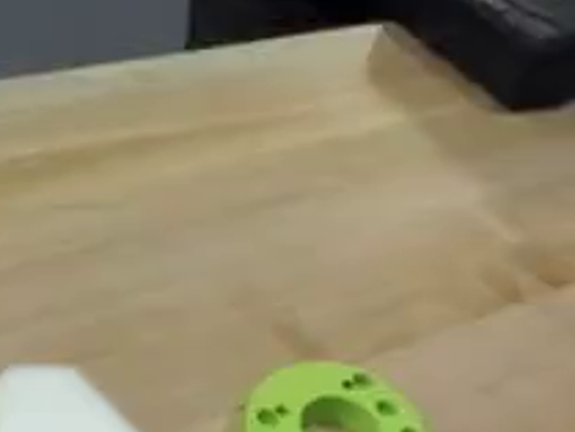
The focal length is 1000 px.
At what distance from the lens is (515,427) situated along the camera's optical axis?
1.689 feet

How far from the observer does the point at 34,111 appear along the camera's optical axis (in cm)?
65.3

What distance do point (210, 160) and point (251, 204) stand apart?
0.161 feet

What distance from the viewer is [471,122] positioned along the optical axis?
755 mm

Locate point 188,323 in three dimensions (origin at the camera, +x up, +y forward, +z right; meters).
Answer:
(-0.057, 0.526, -0.052)

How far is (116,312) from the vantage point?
0.521m

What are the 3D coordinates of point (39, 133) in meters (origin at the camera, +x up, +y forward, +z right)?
(0.052, 0.635, -0.157)

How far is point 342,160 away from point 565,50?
211 mm

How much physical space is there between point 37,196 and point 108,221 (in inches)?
1.79

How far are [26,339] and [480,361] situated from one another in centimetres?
24.3

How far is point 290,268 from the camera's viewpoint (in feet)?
1.899

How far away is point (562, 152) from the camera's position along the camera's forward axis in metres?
0.749

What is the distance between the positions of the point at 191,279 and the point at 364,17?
93.24 inches

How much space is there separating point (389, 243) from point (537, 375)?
12.3 centimetres

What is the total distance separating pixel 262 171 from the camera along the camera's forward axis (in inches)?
25.65

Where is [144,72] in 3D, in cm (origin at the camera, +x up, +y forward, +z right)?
(10.2, 72.0, -10.3)

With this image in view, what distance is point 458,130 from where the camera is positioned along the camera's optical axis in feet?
2.441

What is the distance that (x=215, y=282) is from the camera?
0.557m
